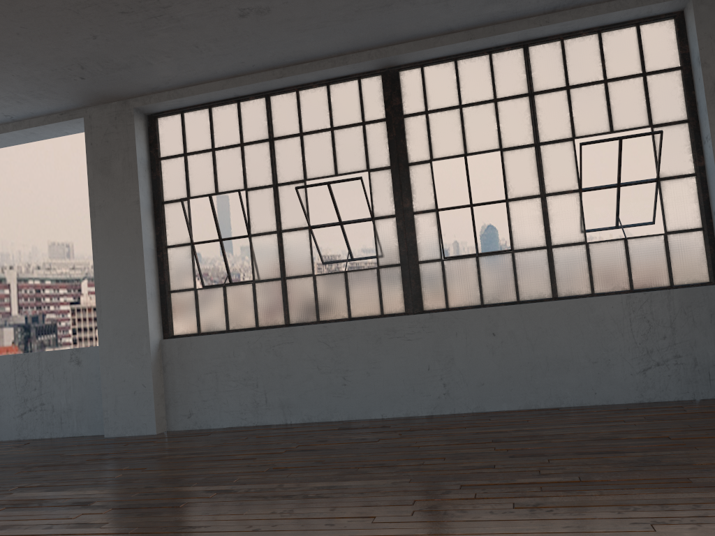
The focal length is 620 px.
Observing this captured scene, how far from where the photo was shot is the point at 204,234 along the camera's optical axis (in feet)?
19.9

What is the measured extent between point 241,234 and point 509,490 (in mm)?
3905

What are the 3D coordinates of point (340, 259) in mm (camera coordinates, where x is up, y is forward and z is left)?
(248, 6067, 168)

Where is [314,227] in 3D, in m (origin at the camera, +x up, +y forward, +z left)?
(0.54, 5.81, 0.40)

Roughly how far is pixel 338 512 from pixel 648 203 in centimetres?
399

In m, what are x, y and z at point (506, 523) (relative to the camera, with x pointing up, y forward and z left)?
(-0.93, 2.42, -0.58)

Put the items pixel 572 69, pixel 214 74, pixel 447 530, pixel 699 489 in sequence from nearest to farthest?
1. pixel 447 530
2. pixel 699 489
3. pixel 572 69
4. pixel 214 74

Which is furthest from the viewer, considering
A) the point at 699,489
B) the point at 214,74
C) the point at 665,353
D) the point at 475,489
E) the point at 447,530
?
the point at 214,74

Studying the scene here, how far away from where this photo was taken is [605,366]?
508 centimetres

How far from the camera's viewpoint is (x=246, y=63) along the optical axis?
554cm

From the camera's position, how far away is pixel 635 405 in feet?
16.0

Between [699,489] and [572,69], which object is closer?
[699,489]

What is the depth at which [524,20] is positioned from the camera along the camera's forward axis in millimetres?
5194

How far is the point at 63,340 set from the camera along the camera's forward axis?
992 cm

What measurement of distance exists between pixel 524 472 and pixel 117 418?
166 inches

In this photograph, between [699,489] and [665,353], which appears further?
[665,353]

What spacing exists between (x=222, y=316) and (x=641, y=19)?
4545 mm

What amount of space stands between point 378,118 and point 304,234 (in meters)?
1.28

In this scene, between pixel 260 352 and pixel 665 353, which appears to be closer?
pixel 665 353

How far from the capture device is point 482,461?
348cm

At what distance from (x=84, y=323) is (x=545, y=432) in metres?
8.28

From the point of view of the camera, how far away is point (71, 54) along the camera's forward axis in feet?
16.6

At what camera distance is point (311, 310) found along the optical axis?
5.79 meters
